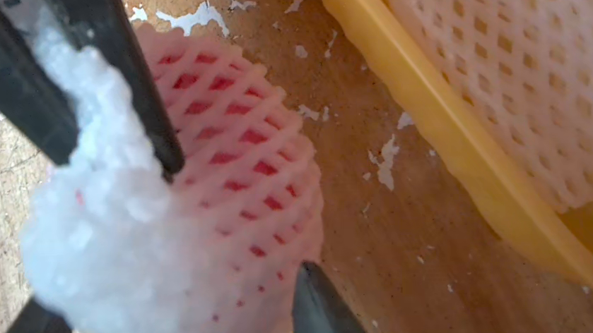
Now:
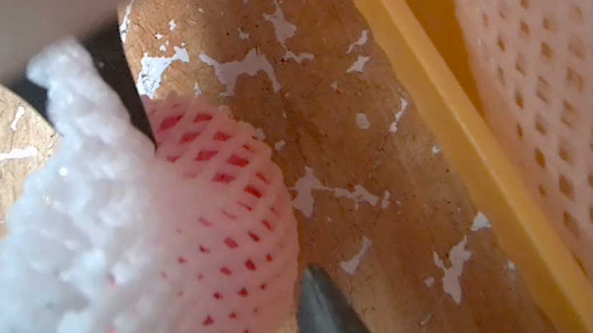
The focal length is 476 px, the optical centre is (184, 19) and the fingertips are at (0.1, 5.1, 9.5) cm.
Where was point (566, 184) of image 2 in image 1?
[460, 63]
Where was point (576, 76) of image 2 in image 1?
out of view
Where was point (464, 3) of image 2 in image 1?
out of view
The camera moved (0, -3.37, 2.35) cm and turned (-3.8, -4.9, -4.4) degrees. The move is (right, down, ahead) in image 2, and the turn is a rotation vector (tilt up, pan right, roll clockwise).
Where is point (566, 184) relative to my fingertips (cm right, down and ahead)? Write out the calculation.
Match in image 1: (460, 63)
Lens distortion: small
Corrected for the turn = (460, 63) rotated by (3.8, 4.9, 4.4) degrees = (512, 57)
Shift in y = 57 - 184 = -127 px
Pixels from centre = 57 - 19 = 38 px
Depth = (focal length * move down - pixels from centre * move ahead) / shift = (476 * (-3.37) - 38 * 2.35) / (-127) = (-1604.12 - 89.3) / (-127) = -1693.42 / (-127) = 13.3 cm
Right of the camera: about 10.7 cm
Down from the camera: about 4.3 cm
Offset = (right, down, depth) - fingertips = (10.7, 4.3, 13.3) - (0.1, 5.1, 9.5) = (10.6, -0.8, 3.8) cm
Between the fingers? no
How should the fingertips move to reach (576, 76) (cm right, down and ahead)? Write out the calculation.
Match in image 1: out of view, so can't triangulate
Depth by eye: about 14.4 cm
Right of the camera = (x - centre x) * depth / focal length = (576 - 184) * 14.4 / 476 = 11.9 cm
Down from the camera = (y - centre y) * depth / focal length = (76 - 19) * 14.4 / 476 = 1.7 cm
Offset = (right, down, depth) - fingertips = (11.9, 1.7, 14.4) - (0.1, 5.1, 9.5) = (11.8, -3.4, 4.9) cm
Between the fingers? no
